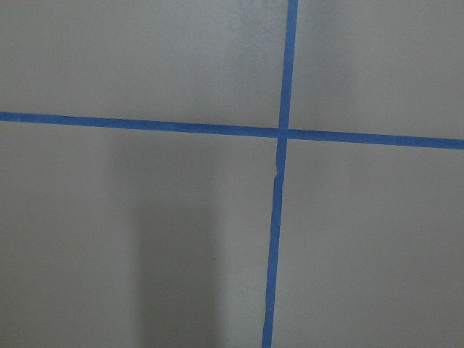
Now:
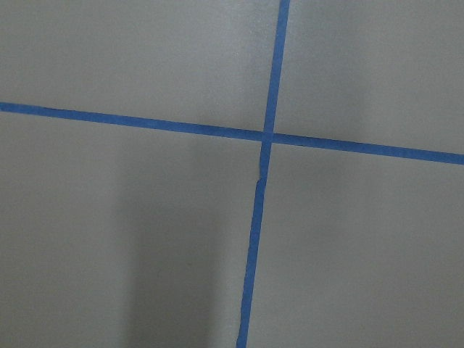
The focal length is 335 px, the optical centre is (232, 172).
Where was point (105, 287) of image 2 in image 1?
[135, 285]
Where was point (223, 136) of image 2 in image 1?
[239, 135]
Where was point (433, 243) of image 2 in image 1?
[445, 227]
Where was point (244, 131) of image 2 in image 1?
[260, 129]
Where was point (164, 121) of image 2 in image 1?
[180, 123]
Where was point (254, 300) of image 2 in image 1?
[277, 289]
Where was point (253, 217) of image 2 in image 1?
[272, 211]
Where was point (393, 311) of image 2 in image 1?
[409, 292]
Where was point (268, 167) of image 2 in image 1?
[285, 162]
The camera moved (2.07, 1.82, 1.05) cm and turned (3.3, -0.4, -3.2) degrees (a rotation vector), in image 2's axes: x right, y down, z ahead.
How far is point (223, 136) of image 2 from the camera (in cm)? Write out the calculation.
In image 1: (239, 135)
Lens distortion: small
Without the rotation = (239, 135) rotated by (-3.3, 0.4, 3.2) degrees = (243, 155)
Parallax in x = 243 - 223 = 20 px
Pixels from centre = 243 - 232 = 11 px
Depth = (focal length · move right - pixels from centre · move ahead) / parallax = (335 · 2.07 - 11 · 1.05) / 20 = (693.45 - 11.55) / 20 = 681.9 / 20 = 34.1 cm
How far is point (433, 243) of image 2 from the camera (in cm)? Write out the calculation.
In image 1: (445, 227)
Lens distortion: small
Without the rotation = (445, 227) rotated by (-3.3, 0.4, 3.2) degrees = (447, 259)
Parallax in y = 259 - 243 = 16 px
Pixels from centre = 259 - 172 = 87 px
Depth = (focal length · move down - pixels from centre · move ahead) / parallax = (335 · 1.82 - 87 · 1.05) / 16 = (609.7 - 91.35) / 16 = 518.35 / 16 = 32.4 cm
